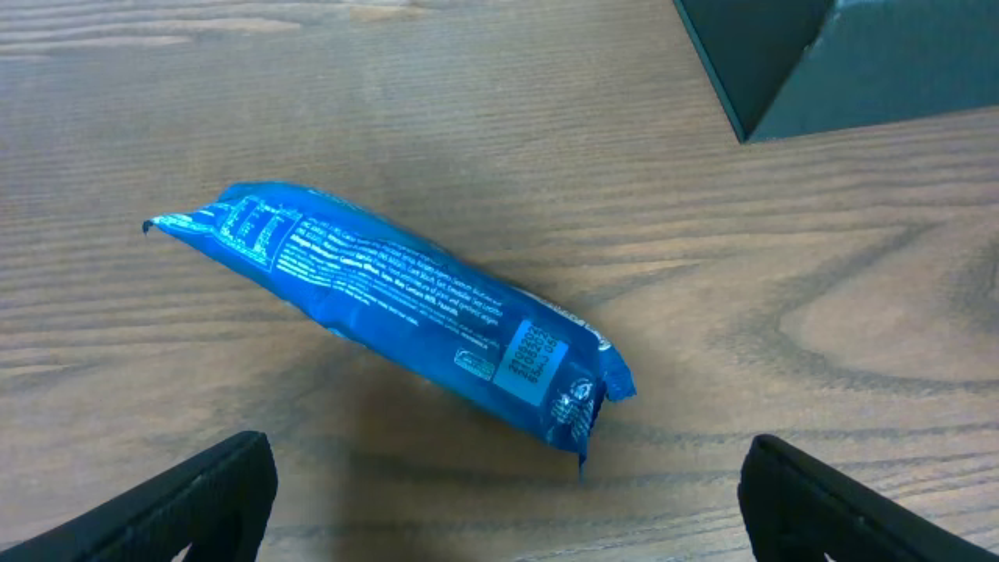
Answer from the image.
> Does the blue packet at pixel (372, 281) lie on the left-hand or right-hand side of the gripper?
Confirmed: left.
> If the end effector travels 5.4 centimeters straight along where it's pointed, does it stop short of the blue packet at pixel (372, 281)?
yes
